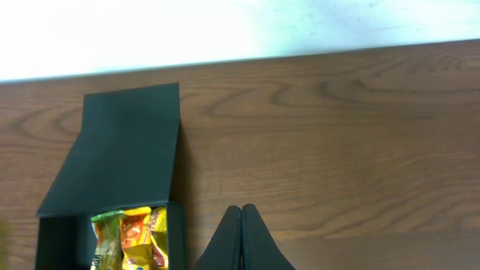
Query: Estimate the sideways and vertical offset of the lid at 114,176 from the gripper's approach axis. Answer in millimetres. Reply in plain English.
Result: You'd move 202 millimetres left and 155 millimetres down.
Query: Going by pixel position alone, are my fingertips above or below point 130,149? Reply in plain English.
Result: In the image, the fingertips are below point 130,149.
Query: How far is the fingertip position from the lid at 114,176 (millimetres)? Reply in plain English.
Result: Around 361 millimetres, I'd say.
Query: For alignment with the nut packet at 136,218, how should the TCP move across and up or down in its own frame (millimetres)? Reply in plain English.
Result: Move 166 millimetres left and 216 millimetres down.
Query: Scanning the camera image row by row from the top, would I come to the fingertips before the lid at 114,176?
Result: No.
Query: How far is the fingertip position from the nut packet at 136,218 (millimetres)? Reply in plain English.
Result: Around 353 millimetres, I'd say.
